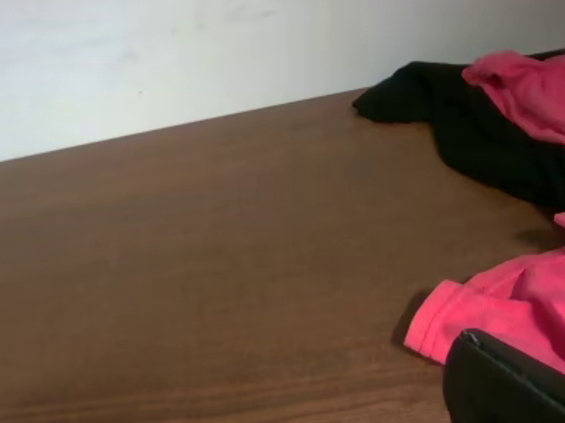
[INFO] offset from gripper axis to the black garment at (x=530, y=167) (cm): right 23.8 / down 8.2
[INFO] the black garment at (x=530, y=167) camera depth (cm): 37.4
